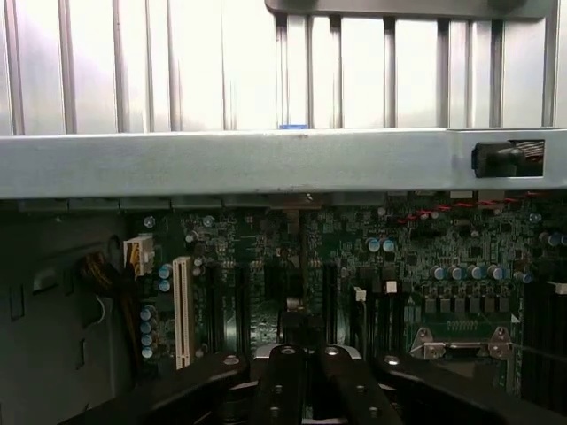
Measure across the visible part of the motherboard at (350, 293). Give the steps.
Physical size ≈ 27.3 cm
Edges: (140, 293), (524, 293)
Size in the image = 524 - 140 = 384 px
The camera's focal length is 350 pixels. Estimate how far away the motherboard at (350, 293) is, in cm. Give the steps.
Depth = focal length × physical size / size in the image = 350 × 27.3 / 384 = 24.9 cm
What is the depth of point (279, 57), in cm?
25.6
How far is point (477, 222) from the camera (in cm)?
24.4
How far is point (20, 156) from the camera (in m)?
0.09
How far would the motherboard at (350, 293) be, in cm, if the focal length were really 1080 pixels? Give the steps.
Depth = focal length × physical size / size in the image = 1080 × 27.3 / 384 = 76.8 cm
